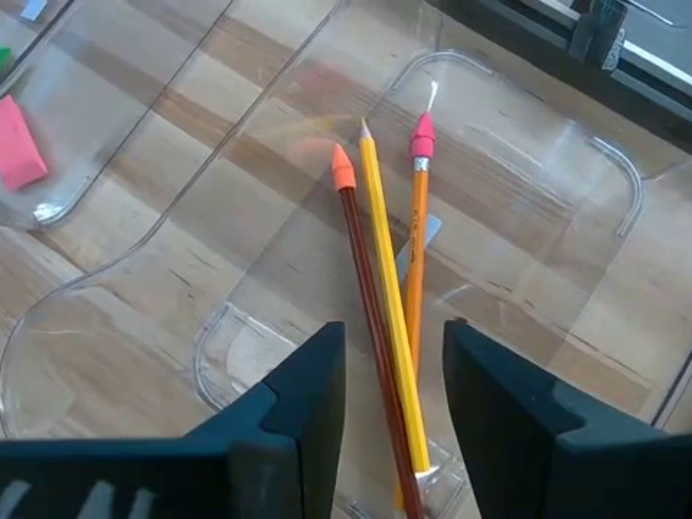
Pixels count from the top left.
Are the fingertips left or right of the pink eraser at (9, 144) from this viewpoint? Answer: Right.
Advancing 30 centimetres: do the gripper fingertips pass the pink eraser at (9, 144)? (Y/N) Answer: Y.
